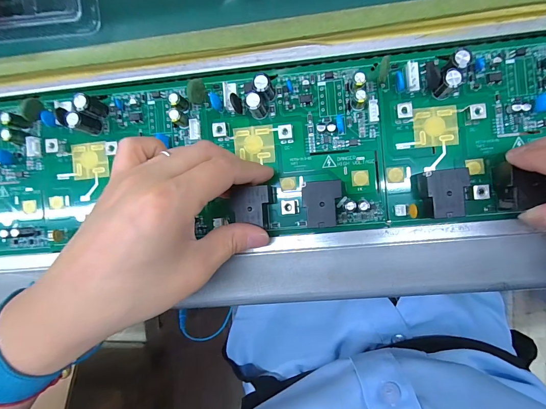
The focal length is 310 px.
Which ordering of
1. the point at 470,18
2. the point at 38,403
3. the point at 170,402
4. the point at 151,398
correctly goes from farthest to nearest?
the point at 170,402 → the point at 151,398 → the point at 38,403 → the point at 470,18

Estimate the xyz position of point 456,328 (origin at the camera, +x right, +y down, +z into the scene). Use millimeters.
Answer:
(182, 122, 286)

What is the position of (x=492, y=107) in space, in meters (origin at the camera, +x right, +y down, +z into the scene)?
(0.153, -0.068, 0.200)

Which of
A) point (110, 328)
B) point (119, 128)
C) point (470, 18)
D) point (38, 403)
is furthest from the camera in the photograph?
point (38, 403)

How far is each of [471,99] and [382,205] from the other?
9.6cm

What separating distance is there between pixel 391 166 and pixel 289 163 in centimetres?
7.4

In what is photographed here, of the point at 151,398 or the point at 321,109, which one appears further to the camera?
the point at 151,398

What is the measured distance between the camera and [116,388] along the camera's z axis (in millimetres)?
368

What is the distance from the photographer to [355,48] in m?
0.211

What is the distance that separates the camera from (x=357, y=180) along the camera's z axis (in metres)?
0.217

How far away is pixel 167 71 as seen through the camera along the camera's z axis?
9.35 inches

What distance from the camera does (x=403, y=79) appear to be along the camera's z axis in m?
0.209

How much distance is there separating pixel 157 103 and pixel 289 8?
0.121 metres

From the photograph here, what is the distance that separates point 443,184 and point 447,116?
5.4 centimetres

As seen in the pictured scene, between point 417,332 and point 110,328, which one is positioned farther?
point 417,332

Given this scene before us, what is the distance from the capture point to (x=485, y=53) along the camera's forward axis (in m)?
0.201

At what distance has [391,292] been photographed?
20.3 centimetres

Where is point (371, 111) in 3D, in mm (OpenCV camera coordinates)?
(71, -66, 211)

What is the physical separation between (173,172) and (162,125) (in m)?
0.092

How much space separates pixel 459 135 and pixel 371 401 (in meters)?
0.183

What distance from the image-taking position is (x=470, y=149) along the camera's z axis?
8.01 inches

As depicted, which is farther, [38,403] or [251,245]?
[38,403]

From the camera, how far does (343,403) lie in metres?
0.177
